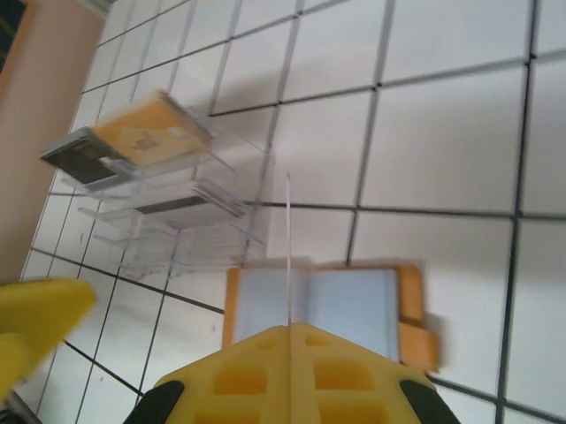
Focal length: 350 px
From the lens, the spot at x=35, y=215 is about 0.643 meters away.
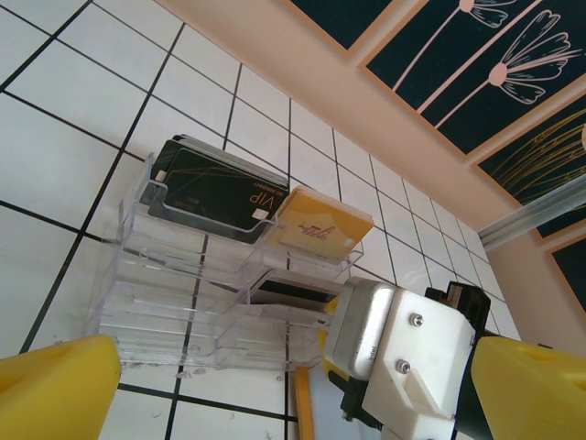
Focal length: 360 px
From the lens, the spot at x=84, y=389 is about 0.081 meters away.
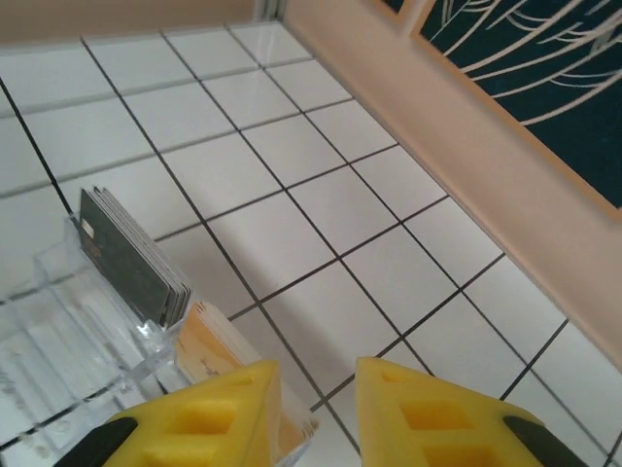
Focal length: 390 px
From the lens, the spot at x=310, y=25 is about 0.615 meters away.
